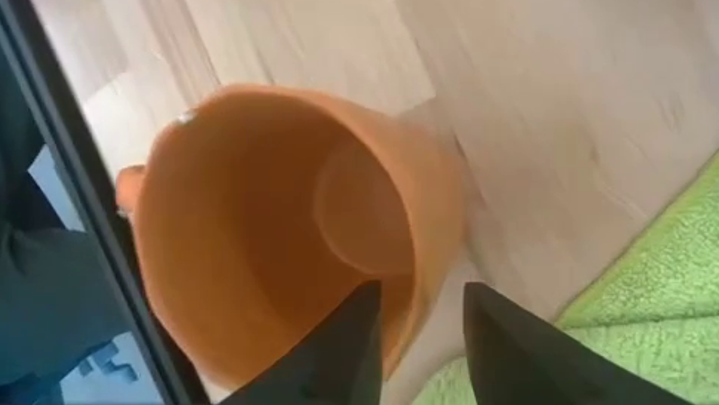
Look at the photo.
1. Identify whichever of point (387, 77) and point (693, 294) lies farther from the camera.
point (387, 77)
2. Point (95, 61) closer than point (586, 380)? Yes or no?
no
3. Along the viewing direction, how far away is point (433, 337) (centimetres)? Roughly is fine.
22 centimeters
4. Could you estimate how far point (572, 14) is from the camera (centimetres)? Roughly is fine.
18 centimeters
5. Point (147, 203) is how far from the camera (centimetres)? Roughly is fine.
13 centimeters
